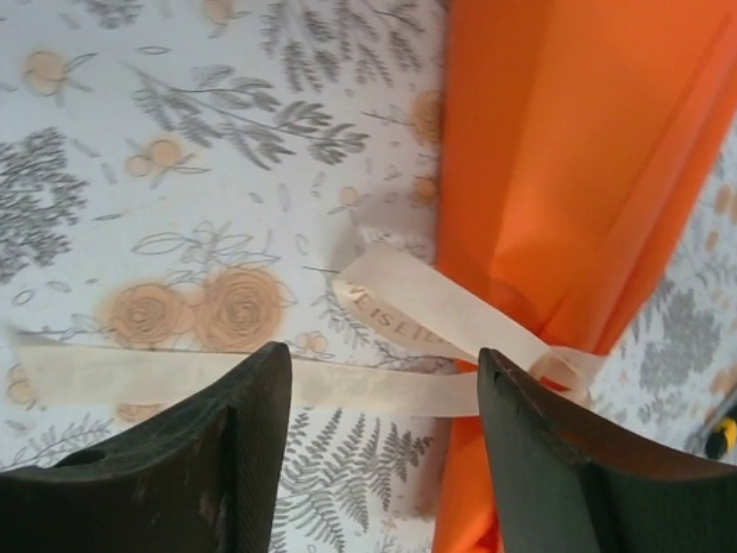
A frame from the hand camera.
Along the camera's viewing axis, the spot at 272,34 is 235 mm out.
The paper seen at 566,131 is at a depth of 240 mm.
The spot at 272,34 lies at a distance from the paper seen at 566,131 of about 134 mm.
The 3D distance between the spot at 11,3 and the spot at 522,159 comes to 202 mm.
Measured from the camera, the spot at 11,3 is 184 mm away.
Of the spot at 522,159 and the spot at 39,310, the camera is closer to the spot at 39,310.
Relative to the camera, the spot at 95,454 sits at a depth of 76 mm.
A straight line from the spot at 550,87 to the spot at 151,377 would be 214 mm long.
